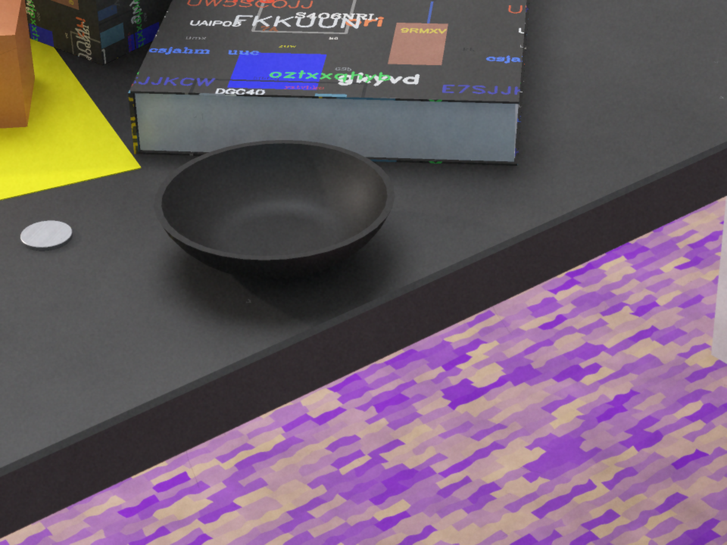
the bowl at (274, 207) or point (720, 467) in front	The bowl at (274, 207)
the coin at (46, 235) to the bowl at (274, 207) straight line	9.5 centimeters
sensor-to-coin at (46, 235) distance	75.4 centimeters
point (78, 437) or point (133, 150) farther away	Point (133, 150)
